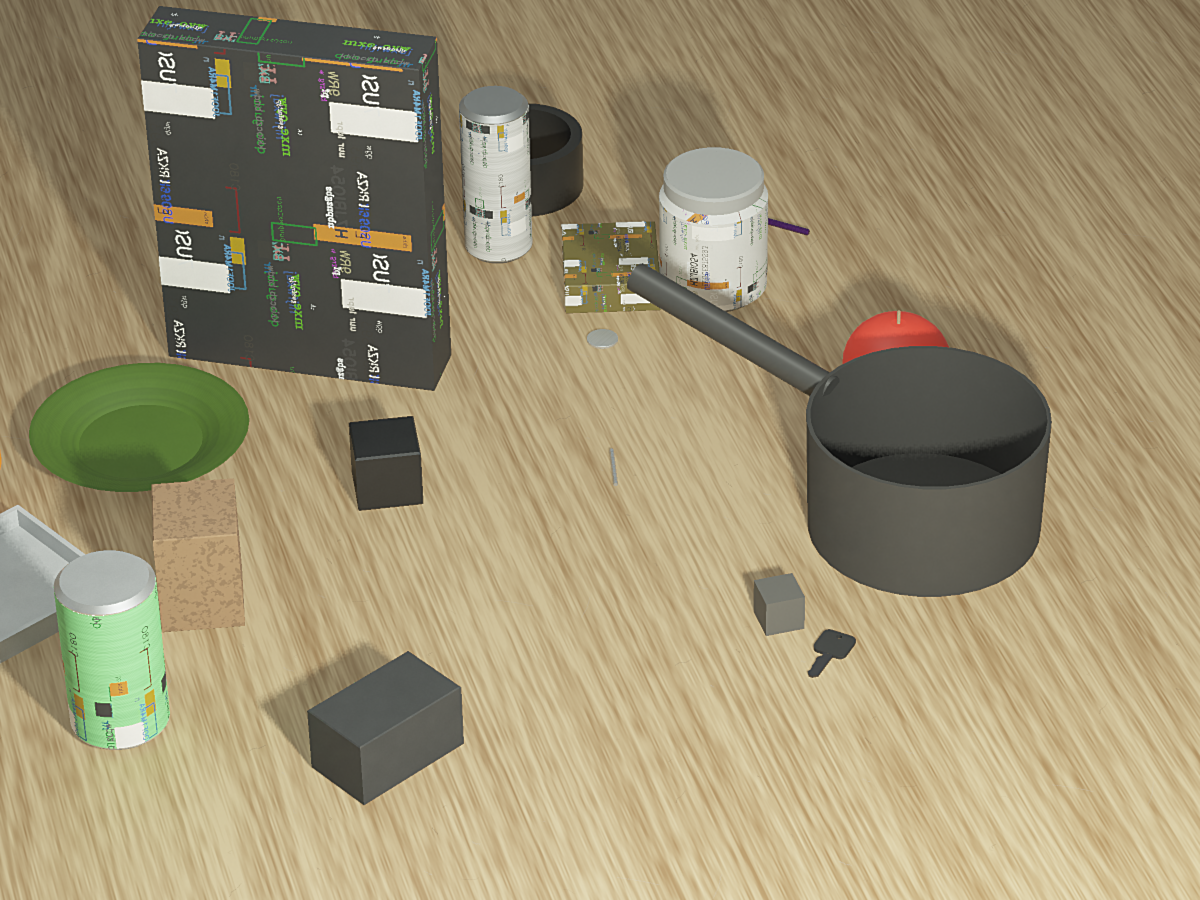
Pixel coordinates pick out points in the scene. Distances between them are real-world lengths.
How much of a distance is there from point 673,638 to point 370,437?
0.278m

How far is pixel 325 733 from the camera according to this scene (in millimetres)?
2507

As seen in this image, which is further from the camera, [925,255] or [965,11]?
[965,11]

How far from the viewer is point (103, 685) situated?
8.270 ft

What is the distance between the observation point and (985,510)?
2.638m

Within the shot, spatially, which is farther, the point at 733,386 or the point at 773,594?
the point at 733,386

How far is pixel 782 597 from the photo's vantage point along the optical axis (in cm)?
263.4

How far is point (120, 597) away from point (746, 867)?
0.437 meters

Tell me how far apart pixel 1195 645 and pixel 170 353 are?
0.810m

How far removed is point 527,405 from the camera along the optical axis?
112.81 inches

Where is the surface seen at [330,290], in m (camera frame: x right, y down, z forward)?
(-0.198, -0.117, 2.849)

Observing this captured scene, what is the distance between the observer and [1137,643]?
8.636ft

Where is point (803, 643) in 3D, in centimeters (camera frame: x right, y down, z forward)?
(13.9, 13.2, 263.8)

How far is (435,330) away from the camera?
286.0 cm

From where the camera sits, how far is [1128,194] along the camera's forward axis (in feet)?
10.120

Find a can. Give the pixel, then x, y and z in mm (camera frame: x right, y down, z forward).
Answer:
(112,649), at (-315, 129, 2503)

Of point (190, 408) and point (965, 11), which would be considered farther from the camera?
point (965, 11)

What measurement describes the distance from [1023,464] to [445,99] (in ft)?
2.537
